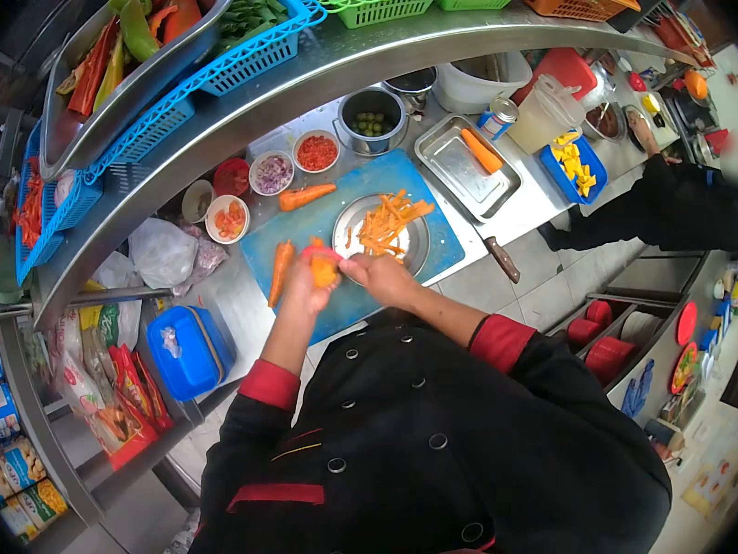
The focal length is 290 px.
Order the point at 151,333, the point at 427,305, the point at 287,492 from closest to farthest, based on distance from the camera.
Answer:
the point at 287,492
the point at 427,305
the point at 151,333

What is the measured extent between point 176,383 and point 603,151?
1.41 m

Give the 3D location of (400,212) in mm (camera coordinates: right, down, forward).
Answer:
(69, -138, 601)

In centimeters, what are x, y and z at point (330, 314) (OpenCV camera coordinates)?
(-8.4, 8.2, 62.1)

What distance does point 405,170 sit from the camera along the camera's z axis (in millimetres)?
616

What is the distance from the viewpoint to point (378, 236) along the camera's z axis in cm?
61.9

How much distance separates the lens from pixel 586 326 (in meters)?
1.28

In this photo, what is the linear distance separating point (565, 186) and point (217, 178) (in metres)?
0.91

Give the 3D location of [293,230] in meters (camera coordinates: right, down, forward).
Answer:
(-0.171, -0.106, 0.621)

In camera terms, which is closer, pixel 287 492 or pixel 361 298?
pixel 287 492

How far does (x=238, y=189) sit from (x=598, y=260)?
6.808ft

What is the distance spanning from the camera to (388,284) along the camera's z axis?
0.46m

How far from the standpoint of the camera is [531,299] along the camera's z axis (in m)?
1.50

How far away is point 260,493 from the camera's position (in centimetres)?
18.2

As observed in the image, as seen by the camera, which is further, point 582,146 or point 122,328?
point 582,146

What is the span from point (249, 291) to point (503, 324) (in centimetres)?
55.2

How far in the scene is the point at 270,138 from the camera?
2.066 ft

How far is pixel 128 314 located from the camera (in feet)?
1.56

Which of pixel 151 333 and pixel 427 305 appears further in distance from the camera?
pixel 151 333

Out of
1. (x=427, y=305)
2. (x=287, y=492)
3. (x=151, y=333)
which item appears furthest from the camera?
(x=151, y=333)

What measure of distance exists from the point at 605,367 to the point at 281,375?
123.1cm

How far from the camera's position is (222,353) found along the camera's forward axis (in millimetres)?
590

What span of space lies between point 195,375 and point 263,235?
381mm
